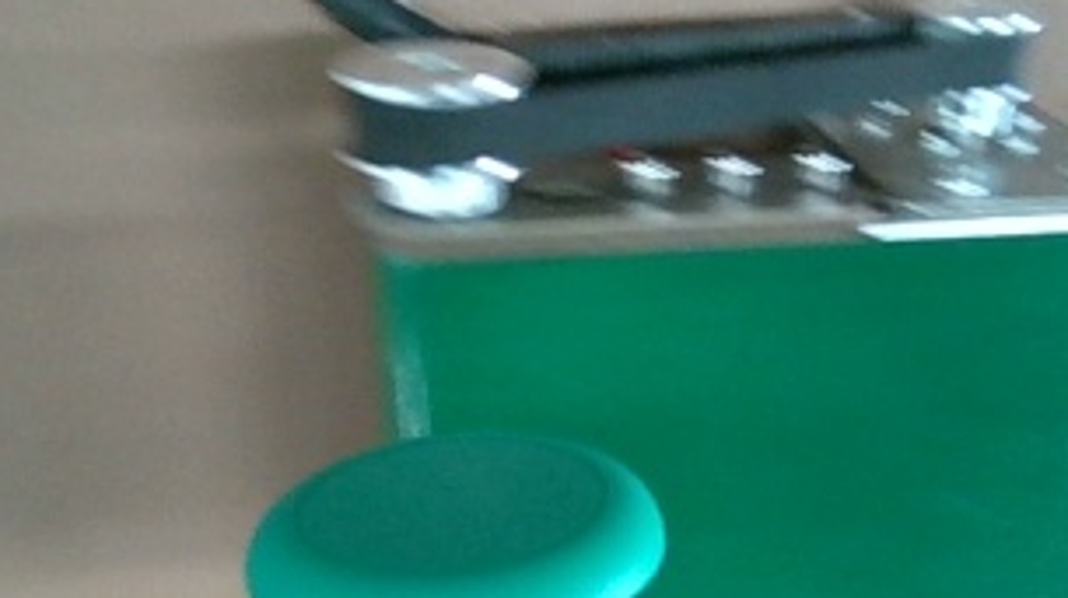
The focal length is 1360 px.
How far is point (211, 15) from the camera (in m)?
0.254
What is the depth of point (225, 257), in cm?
27.6
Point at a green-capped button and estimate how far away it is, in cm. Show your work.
Pixel: (446, 547)
Endpoints: (250, 550), (663, 550)
Apparent size = 663 - 250 = 413 px
Actual size ≈ 3.7 cm
Depth = focal length × actual size / apparent size = 1360 × 3.7 / 413 = 12.2 cm
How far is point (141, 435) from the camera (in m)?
0.292
